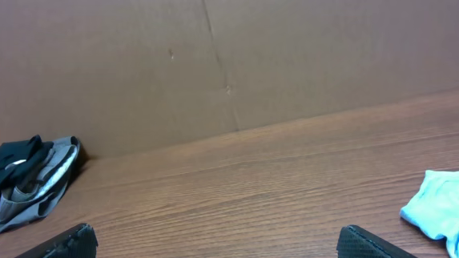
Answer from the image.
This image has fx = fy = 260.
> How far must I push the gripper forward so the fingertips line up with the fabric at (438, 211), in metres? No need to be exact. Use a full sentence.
Ignoring sideways offset, the fabric at (438, 211) is ahead of the fingertips along the approach axis by 0.15m.
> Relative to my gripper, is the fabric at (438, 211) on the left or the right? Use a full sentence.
To grasp the fabric at (438, 211), the jaws have to slide right.
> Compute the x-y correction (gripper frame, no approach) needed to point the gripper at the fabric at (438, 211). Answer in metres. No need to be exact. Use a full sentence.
To center the fabric at (438, 211) on the tool axis, the gripper moves 0.23m right and 0.11m down.
